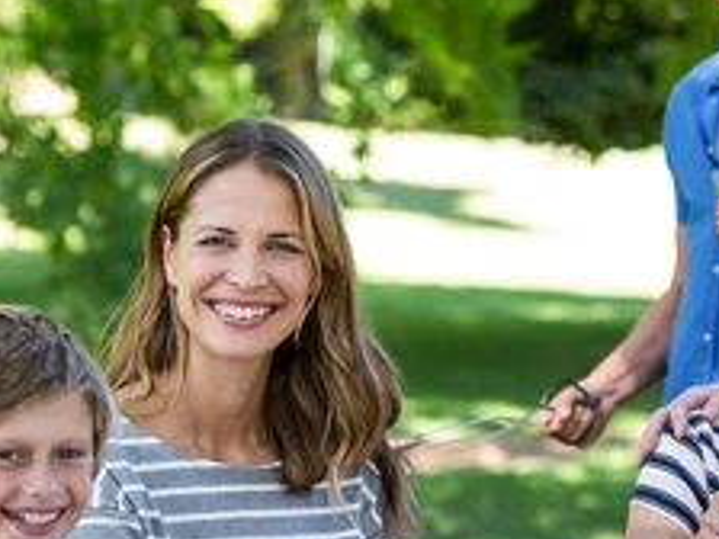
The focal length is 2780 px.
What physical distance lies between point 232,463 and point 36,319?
0.42m

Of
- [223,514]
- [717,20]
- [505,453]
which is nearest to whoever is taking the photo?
[223,514]

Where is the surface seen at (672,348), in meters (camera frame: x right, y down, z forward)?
(0.69, 0.17, 6.13)

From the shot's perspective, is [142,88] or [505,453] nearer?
[142,88]

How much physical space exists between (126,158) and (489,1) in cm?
141

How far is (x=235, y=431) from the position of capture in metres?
4.19

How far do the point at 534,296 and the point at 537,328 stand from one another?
3132 millimetres

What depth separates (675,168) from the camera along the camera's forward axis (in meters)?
6.20

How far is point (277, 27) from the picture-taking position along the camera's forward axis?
14561 millimetres

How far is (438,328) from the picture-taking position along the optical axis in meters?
22.5

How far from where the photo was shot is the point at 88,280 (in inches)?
383

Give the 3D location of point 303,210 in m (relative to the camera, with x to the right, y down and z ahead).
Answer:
(-0.08, -0.09, 4.11)

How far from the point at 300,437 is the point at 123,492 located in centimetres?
30

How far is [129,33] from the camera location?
10.1 m

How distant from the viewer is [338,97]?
34.8 ft

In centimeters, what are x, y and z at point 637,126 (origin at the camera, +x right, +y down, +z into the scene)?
(180, -93, 1796)

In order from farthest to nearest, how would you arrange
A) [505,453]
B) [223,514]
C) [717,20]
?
[505,453], [717,20], [223,514]

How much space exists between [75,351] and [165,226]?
0.45m

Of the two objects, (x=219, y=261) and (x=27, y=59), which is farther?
(x=27, y=59)

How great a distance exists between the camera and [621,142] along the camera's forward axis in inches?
715

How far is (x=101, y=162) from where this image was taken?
9847 mm

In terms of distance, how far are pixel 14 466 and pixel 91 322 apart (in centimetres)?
602
